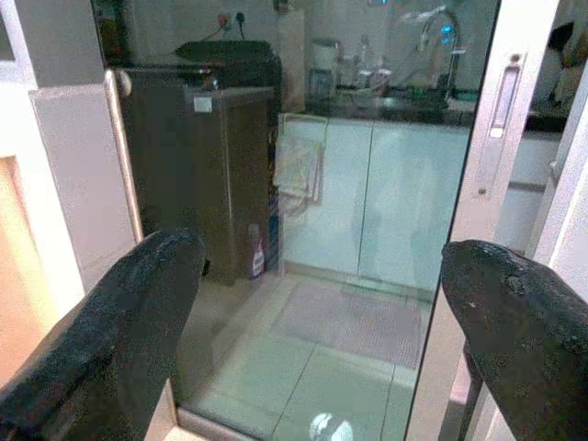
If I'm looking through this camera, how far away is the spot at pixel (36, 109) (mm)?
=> It's about 533 millimetres away.
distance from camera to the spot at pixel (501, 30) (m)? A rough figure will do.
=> Its depth is about 0.42 metres.
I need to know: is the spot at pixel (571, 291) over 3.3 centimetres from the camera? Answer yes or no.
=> yes
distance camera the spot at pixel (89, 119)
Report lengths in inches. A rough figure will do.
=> 24 inches, roughly.
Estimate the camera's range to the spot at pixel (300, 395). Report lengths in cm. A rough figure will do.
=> Looks like 90 centimetres.
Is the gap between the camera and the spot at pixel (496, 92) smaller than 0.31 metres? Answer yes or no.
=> no
